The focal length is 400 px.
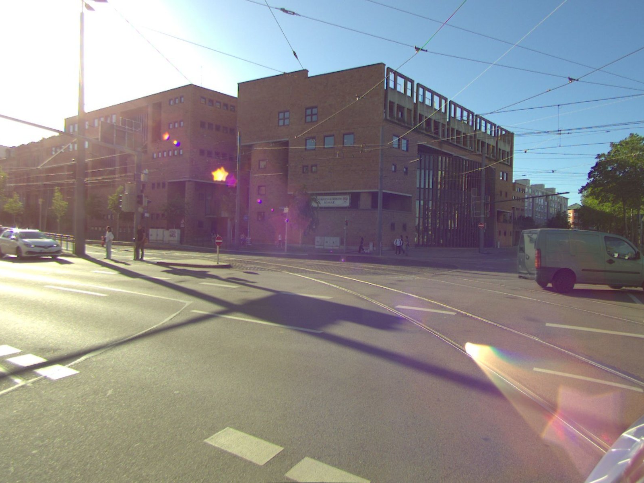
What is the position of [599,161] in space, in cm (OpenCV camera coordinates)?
(3253, -905, 4749)

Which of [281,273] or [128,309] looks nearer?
[128,309]

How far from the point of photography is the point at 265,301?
8803 millimetres

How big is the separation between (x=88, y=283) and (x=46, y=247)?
11.3 metres

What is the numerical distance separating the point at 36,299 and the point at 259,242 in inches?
1703

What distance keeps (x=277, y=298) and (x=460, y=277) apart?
8.54 m

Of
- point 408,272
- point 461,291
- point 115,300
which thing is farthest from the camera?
point 408,272

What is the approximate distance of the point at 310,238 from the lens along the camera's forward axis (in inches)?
1906

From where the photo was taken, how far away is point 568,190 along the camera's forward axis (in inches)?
1606

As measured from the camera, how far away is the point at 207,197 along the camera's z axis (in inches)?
2399

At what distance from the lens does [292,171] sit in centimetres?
4968

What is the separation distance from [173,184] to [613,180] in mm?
57556

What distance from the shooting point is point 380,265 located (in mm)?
19985

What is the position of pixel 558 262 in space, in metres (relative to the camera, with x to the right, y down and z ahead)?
(6.73, 0.57, 11.53)

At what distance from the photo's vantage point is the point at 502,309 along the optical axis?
834cm

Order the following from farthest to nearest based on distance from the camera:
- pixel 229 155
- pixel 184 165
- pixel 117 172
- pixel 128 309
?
pixel 117 172, pixel 229 155, pixel 184 165, pixel 128 309

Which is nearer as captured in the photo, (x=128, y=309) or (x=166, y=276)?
(x=128, y=309)

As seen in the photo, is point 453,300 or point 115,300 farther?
point 453,300

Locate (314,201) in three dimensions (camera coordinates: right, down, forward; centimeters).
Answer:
(-82, -420, 4346)

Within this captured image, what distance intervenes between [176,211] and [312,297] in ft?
151

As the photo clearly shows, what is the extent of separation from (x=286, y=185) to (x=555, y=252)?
43.2 metres

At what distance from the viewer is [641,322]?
24.2ft

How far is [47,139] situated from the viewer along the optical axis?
2992 inches
